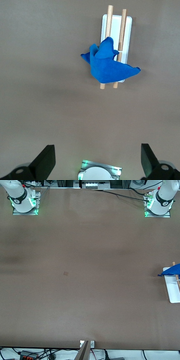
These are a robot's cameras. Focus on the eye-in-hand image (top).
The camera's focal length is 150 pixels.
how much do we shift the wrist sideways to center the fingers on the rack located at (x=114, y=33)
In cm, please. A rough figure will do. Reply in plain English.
The lateral shift required before the jaws line up with the rack located at (x=114, y=33) is 3 centimetres to the right.

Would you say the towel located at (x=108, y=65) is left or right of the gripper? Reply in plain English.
Horizontally, the towel located at (x=108, y=65) is offset from the gripper to the right.

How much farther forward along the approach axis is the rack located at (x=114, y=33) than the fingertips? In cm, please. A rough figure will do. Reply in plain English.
The remaining forward travel before the fingers are even with the rack located at (x=114, y=33) is 36 centimetres.

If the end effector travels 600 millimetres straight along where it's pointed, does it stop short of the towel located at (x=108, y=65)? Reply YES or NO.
NO.

